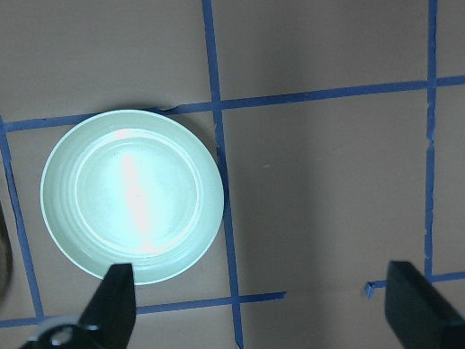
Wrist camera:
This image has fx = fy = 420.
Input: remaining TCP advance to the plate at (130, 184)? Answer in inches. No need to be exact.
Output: 12
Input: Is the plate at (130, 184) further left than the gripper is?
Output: yep
